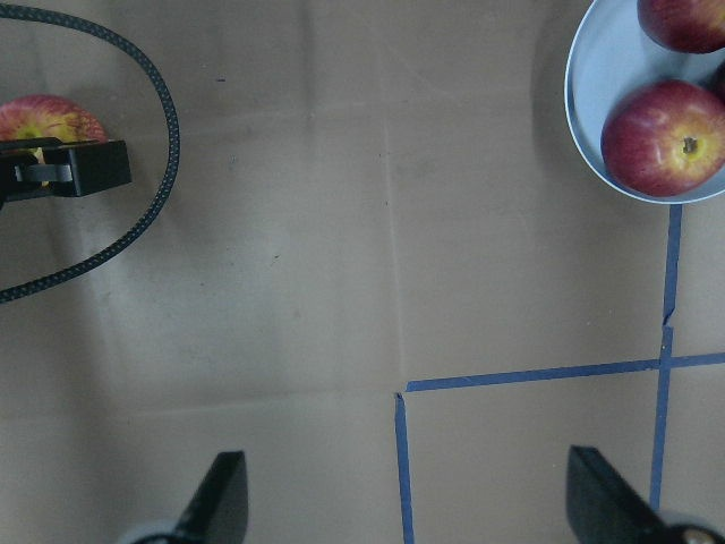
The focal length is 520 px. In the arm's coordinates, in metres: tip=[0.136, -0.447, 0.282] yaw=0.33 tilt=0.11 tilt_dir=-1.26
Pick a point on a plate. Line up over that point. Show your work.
Plate: at (615, 59)
Where the gripper would land: (380, 271)
Gap right in the image: about 0.177 m
Gap up in the image: about 0.163 m
Image right, in the arm's axes = (cos(yaw), sin(yaw)) = (cos(0.33), sin(0.33)) = (0.946, 0.324)
Image up, in the arm's axes = (-sin(yaw), cos(yaw)) = (-0.324, 0.946)
Move = gap right * image right + gap up * image up = 0.177 * (0.946, 0.324) + 0.163 * (-0.324, 0.946) = (0.115, 0.212) m
Goal = tip + move = (0.136, -0.447) + (0.115, 0.212) = (0.251, -0.235) m
Distance to move = sqrt(0.115^2 + 0.212^2) = 0.241 m
Lined up already (within 0.02 m)? 0.241 >= 0.02, so no
